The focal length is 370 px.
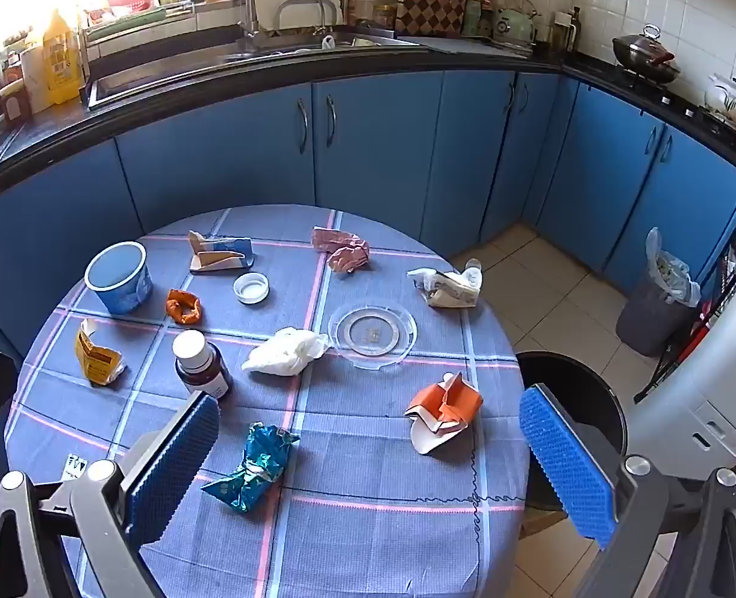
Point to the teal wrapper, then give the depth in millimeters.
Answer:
[252,469], 251 millimeters

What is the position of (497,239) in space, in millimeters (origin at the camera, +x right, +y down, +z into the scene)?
(562, -256, 1527)

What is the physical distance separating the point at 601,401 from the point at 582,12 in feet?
6.183

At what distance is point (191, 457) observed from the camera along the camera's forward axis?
0.086 meters

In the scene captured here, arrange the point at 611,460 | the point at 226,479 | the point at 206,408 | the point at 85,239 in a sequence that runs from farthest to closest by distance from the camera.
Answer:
the point at 85,239 → the point at 226,479 → the point at 206,408 → the point at 611,460

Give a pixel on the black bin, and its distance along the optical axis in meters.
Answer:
(580, 388), 0.448 meters

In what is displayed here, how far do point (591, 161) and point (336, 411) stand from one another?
138.9 centimetres

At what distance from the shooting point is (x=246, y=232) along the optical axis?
49.1 centimetres

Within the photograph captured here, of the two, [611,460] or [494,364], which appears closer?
[611,460]

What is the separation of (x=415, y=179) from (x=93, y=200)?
2.567ft

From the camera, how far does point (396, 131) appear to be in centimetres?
81.1

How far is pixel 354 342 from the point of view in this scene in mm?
374

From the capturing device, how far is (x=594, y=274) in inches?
55.55

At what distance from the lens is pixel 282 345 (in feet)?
1.113

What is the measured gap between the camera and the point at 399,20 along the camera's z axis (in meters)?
0.998

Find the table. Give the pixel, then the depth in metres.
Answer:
(370, 568), 0.225 metres

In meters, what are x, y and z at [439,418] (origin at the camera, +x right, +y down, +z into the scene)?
(0.061, 0.104, 0.304)

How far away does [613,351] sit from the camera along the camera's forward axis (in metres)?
1.122

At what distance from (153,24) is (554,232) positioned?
1.651 m

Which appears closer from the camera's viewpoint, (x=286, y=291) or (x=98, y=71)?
(x=286, y=291)
